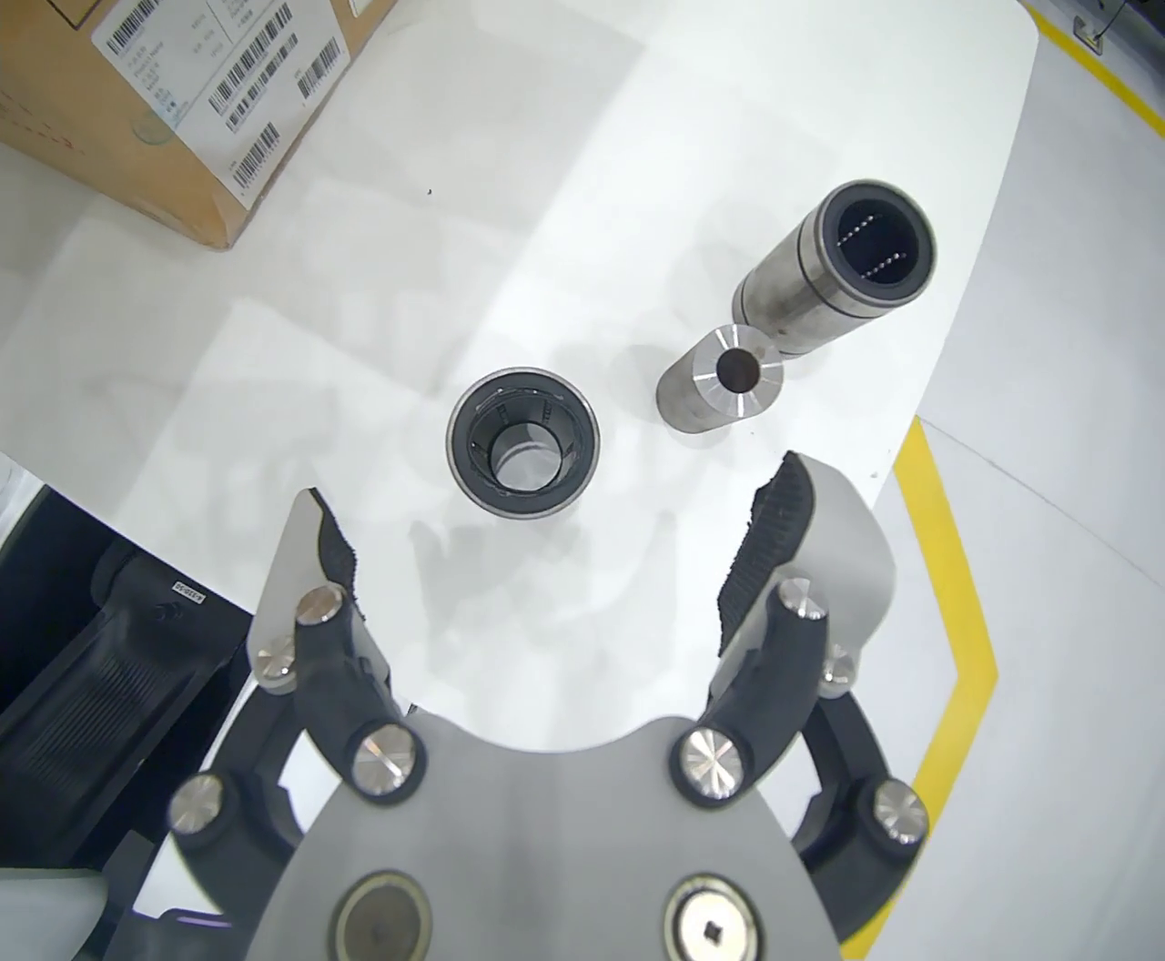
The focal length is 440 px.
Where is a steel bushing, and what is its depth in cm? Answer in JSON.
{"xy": [718, 376], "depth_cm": 17.3}
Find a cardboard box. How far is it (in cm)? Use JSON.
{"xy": [136, 107], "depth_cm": 13.7}
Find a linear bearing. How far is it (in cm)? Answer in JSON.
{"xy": [832, 263], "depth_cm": 15.3}
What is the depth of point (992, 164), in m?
0.236
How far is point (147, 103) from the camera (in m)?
0.140
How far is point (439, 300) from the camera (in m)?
0.215
